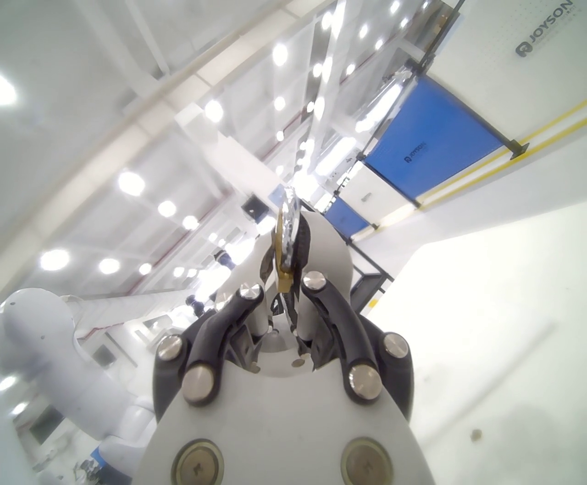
1. Where along the depth axis is the point at column 106, row 190, counting from the camera, in feet? Roughly is fine.
Around 12 feet.
2. What is the distance between the camera and the point at column 189, row 116, in feet? Roughly is fine.
Around 11 feet.
3. Between the brass padlock seen at column 284, row 276 and the point at column 459, row 166, what's closest to the camera?
The brass padlock seen at column 284, row 276, by the look of it.
4. How far from the camera would you say the point at column 227, row 38 is, in feet? Roughly is fine.
11 feet or so.
5. Of the point at column 66, row 63 and the point at column 191, row 196, is the latter farther from the camera? (Y/N)
Y
